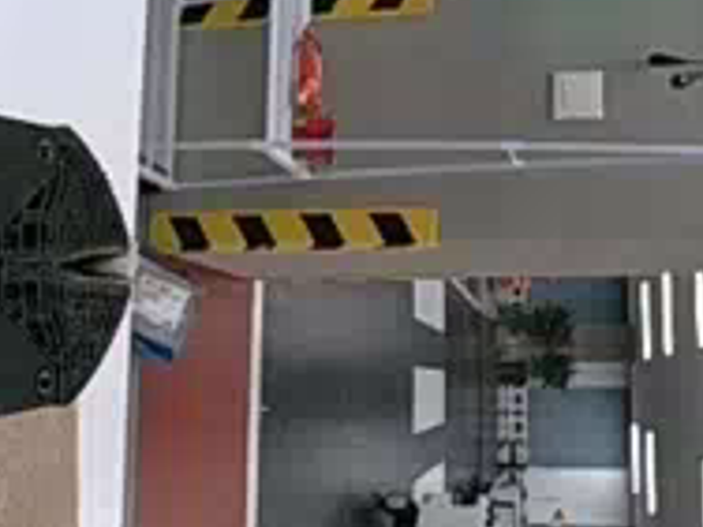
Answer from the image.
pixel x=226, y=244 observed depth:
2.2 meters.
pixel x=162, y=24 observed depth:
2.2 meters.
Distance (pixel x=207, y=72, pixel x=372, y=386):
3.2 meters.
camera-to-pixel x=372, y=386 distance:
5.1 meters.
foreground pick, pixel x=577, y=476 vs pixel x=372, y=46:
Pixel x=372, y=46.
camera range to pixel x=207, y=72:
2.3 meters.
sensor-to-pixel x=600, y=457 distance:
14.0 meters.
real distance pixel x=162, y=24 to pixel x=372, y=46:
0.6 meters.
